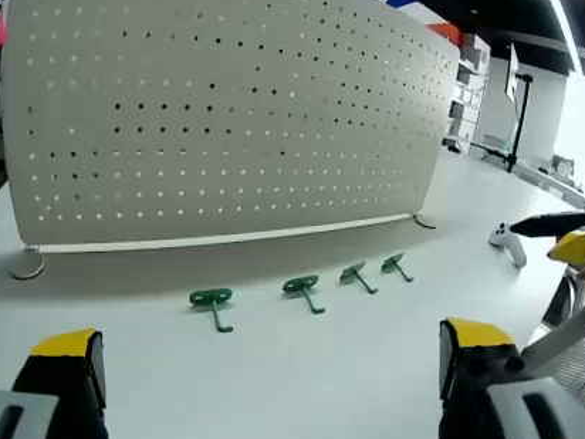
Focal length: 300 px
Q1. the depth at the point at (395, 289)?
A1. about 37.8cm

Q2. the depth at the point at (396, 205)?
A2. about 57.0cm

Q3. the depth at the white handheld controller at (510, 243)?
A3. about 50.6cm

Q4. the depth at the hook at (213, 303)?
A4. about 29.2cm

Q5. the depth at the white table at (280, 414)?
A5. about 20.2cm

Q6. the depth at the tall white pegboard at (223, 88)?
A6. about 30.7cm

